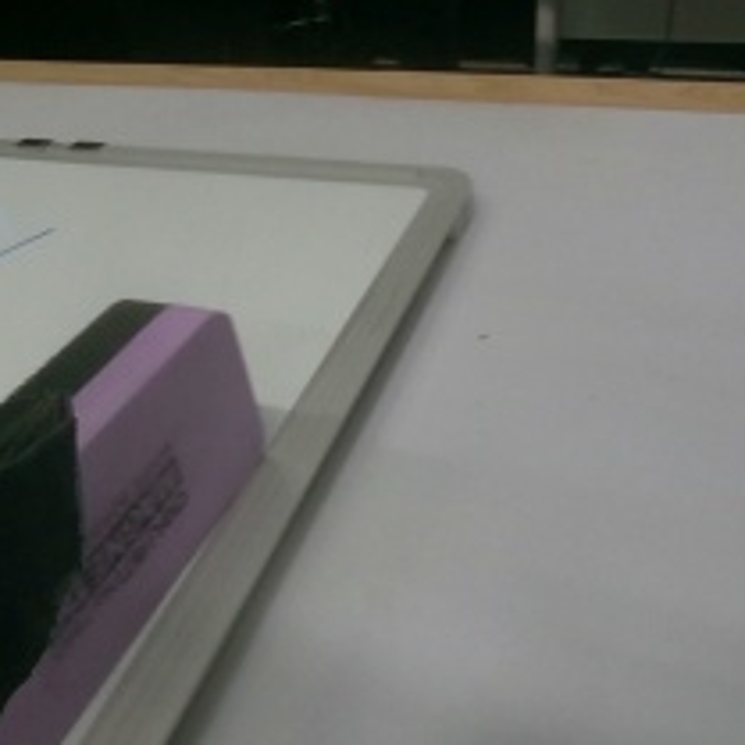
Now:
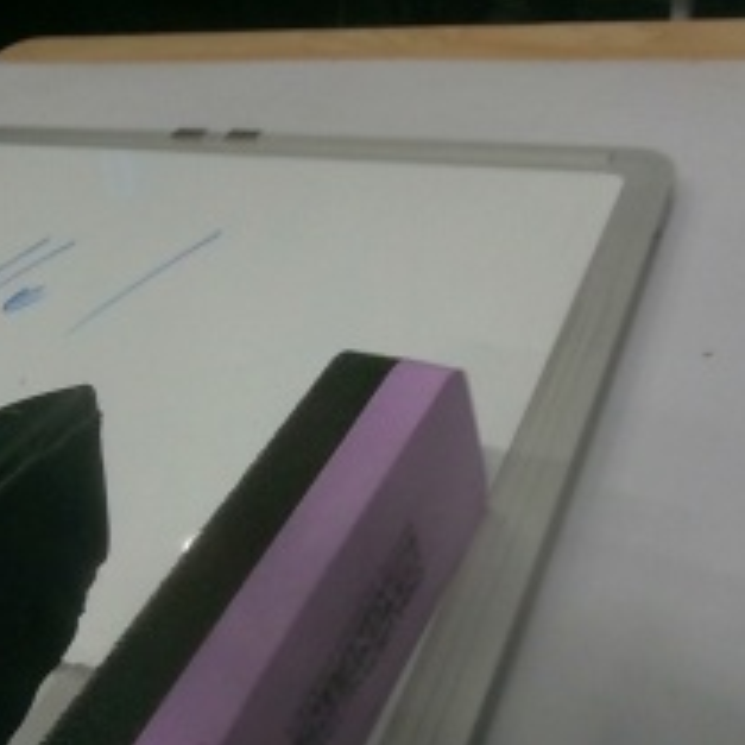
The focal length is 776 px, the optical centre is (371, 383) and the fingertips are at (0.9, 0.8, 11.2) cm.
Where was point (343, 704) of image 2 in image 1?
[93, 605]
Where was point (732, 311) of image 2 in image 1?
[510, 304]
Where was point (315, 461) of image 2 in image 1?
[77, 383]
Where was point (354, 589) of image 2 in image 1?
[104, 492]
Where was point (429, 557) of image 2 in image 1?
[194, 485]
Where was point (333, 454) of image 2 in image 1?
[94, 377]
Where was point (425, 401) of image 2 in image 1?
[186, 334]
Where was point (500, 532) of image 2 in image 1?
[273, 476]
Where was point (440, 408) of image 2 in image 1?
[201, 342]
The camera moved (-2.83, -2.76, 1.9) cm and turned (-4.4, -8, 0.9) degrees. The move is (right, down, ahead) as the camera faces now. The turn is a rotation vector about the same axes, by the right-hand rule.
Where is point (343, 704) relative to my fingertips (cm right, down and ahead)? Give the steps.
Match in image 1: (93, 605)
Lens distortion: small
Corrected for the turn = (93, 605) rotated by (4.4, 8, -0.9) degrees = (217, 538)
Parallax in y = 538 - 704 = -166 px
Pixels from centre = 538 - 383 = 155 px
Depth = (focal length * move down - pixels from centre * move ahead) / parallax = (776 * (-2.76) - 155 * 1.9) / (-166) = (-2141.76 - 294.5) / (-166) = -2436.26 / (-166) = 14.7 cm
Right of the camera = (x - centre x) * depth / focal length = (343 - 371) * 14.7 / 776 = -0.5 cm
Down from the camera = (y - centre y) * depth / focal length = (704 - 383) * 14.7 / 776 = 6.1 cm
Offset = (right, down, depth) - fingertips = (-0.5, 6.1, 14.7) - (0.9, 0.8, 11.2) = (-1.4, 5.3, 3.5) cm
Would the fingertips close on that exact spot? no
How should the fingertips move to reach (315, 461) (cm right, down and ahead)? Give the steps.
Match in image 1: (77, 383)
Lens distortion: small
Corrected for the turn = (77, 383) rotated by (4.4, 8, -0.9) degrees = (194, 328)
Parallax in y = 328 - 461 = -133 px
Pixels from centre = 328 - 383 = -55 px
Depth = (focal length * move down - pixels from centre * move ahead) / parallax = (776 * (-2.76) - (-55) * 1.9) / (-133) = (-2141.76 - (-104.5)) / (-133) = -2037.26 / (-133) = 15.3 cm
Right of the camera = (x - centre x) * depth / focal length = (315 - 371) * 15.3 / 776 = -1.1 cm
Down from the camera = (y - centre y) * depth / focal length = (461 - 383) * 15.3 / 776 = 1.5 cm
Offset = (right, down, depth) - fingertips = (-1.1, 1.5, 15.3) - (0.9, 0.8, 11.2) = (-2.0, 0.7, 4.1) cm
Would the fingertips close on that exact spot? no
